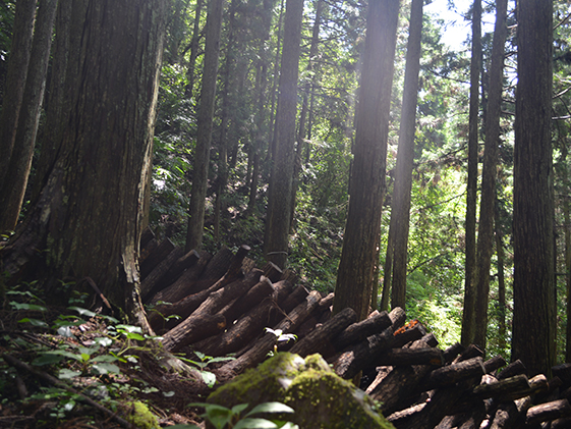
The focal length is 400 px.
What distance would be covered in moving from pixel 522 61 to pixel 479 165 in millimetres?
15349

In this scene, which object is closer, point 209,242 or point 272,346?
point 272,346

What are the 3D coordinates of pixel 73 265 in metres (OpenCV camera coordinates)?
(-1.86, 0.45, 3.42)

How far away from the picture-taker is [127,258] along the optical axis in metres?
3.68

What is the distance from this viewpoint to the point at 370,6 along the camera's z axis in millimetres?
6104

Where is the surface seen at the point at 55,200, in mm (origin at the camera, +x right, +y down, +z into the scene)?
(-2044, -127, 3457)

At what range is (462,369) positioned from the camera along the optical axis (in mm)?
4673

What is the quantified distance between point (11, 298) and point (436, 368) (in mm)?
4491

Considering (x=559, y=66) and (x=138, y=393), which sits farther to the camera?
(x=559, y=66)

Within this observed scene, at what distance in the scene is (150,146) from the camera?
3.95 metres

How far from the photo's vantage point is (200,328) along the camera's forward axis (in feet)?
14.6

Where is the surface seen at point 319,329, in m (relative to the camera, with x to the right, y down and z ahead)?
(0.37, 1.30, 4.50)

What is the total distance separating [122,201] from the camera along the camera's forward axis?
12.0 feet

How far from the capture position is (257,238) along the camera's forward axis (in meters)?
17.1

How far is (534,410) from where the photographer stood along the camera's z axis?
208 inches

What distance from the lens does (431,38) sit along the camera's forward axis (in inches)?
609

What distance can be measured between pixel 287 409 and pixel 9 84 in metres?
9.88

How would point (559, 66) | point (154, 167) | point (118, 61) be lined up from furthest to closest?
point (559, 66) → point (154, 167) → point (118, 61)

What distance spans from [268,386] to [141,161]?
8.49 feet

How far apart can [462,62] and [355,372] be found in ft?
48.1

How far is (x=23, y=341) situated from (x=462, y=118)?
18230mm

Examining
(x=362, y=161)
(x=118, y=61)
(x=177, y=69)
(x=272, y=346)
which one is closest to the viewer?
(x=118, y=61)

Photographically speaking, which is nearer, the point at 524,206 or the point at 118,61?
the point at 118,61
